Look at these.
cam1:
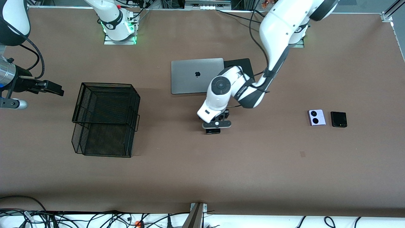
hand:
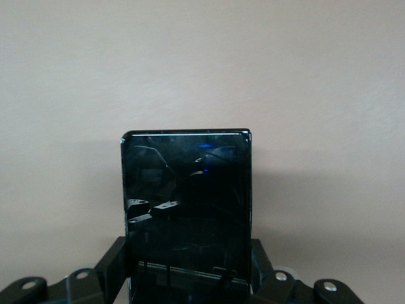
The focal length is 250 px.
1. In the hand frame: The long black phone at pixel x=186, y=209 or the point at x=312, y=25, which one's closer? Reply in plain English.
It looks like the long black phone at pixel x=186, y=209 is nearer.
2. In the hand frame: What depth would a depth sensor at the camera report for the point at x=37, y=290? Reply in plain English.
10.0 centimeters, roughly.
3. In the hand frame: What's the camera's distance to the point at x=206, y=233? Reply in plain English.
13.3 centimeters or so.
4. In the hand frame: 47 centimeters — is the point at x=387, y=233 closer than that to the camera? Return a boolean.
true
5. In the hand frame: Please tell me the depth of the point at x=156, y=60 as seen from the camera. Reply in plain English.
It's roughly 18.5 centimeters from the lens.
